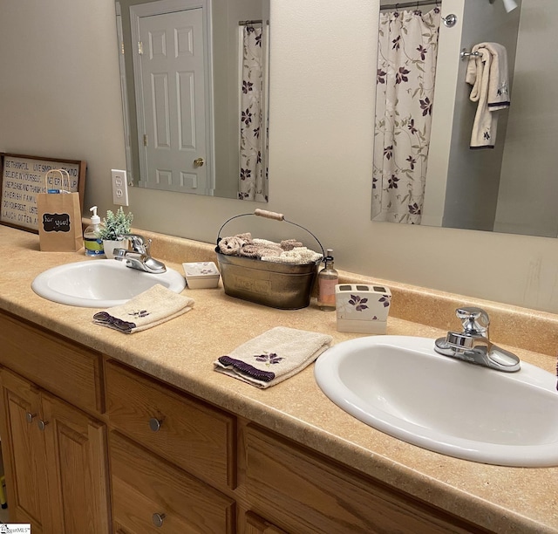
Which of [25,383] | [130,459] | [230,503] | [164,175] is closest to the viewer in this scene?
[230,503]

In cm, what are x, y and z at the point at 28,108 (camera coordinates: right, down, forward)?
(-99, -63, 209)

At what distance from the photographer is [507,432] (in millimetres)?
928

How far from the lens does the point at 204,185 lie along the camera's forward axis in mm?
1603

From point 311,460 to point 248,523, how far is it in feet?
0.72

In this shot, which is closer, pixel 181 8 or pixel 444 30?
pixel 444 30

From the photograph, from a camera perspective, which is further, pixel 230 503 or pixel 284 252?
pixel 284 252

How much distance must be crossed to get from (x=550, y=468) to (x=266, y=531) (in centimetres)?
47

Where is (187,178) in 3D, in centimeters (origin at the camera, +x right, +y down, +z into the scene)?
(-28, -27, 164)

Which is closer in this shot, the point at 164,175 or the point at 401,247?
the point at 401,247

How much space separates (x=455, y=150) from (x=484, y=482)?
70cm

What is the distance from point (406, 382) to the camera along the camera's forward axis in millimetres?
1056

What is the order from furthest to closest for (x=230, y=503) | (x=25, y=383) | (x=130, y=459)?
(x=25, y=383) > (x=130, y=459) > (x=230, y=503)

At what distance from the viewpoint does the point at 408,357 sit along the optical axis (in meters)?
1.05

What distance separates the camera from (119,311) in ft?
3.92

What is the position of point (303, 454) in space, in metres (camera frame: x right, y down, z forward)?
(0.04, 0.29, 0.83)

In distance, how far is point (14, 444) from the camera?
5.01 ft

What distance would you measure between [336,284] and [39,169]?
1379mm

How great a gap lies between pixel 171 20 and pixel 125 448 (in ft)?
3.88

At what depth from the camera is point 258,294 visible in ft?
4.28

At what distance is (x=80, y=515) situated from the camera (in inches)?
52.6

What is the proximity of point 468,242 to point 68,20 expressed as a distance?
1.57m

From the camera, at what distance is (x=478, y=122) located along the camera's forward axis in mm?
1087
